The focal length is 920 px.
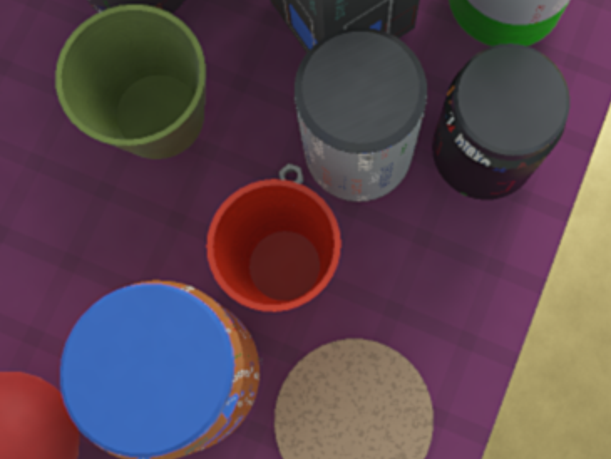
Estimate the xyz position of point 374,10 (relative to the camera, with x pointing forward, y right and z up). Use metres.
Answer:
(0.510, 0.038, 0.123)

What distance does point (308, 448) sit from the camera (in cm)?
53.6

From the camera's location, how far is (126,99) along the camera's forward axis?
578 mm

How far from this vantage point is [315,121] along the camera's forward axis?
0.447 meters

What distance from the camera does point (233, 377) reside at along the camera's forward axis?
0.452 meters

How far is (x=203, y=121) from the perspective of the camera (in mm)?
574

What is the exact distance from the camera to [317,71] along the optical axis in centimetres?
45.2

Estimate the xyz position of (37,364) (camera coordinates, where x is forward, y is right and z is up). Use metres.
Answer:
(0.556, -0.156, -0.078)

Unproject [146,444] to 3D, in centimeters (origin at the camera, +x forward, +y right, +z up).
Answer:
(43.8, -7.3, -9.9)

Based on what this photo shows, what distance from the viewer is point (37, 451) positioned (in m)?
0.484

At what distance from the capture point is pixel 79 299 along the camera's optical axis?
56.1cm

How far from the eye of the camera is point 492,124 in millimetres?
460
